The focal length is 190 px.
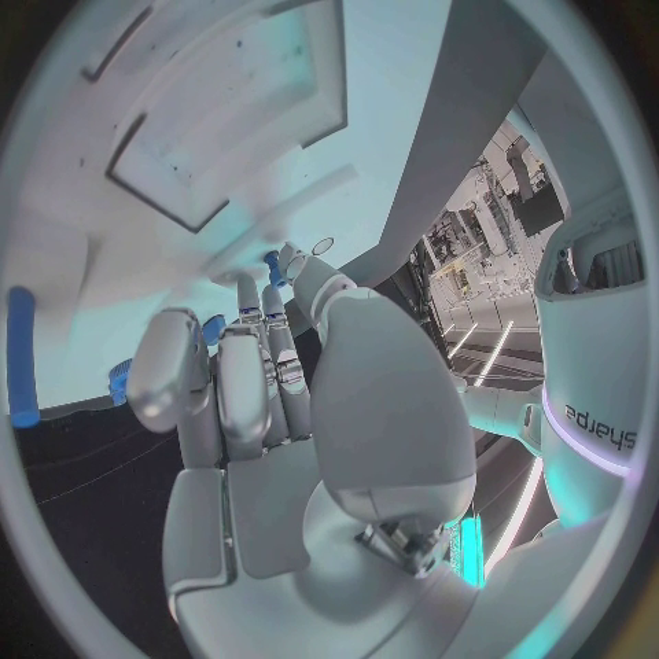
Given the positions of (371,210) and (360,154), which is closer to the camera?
(360,154)

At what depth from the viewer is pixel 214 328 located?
15.5 cm

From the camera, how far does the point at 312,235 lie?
0.14 meters

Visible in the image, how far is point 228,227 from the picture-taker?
88 millimetres

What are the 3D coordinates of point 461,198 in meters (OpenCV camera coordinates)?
(1.654, -1.242, 1.633)

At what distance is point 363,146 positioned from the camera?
8.5cm

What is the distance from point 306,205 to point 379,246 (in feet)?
0.67

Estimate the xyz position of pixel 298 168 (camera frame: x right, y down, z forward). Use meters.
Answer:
(-0.012, -0.063, 0.078)

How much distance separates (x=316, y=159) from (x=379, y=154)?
48mm

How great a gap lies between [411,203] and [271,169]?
7.40 inches

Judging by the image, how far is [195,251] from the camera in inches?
3.45

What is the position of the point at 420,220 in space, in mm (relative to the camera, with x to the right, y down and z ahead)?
(160, -142, 260)

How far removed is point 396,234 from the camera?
10.37 inches

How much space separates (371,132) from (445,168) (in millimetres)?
137

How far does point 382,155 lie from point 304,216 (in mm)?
62

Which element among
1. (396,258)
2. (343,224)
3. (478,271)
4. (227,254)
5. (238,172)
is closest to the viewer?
(238,172)

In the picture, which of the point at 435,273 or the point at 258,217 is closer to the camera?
the point at 258,217

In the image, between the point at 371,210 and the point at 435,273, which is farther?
the point at 435,273

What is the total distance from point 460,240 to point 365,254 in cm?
353.7

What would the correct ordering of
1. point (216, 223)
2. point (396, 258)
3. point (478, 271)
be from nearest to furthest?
1. point (216, 223)
2. point (396, 258)
3. point (478, 271)

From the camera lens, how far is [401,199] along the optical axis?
0.555 ft

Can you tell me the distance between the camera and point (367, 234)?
8.01 inches

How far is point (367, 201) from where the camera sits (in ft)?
0.46
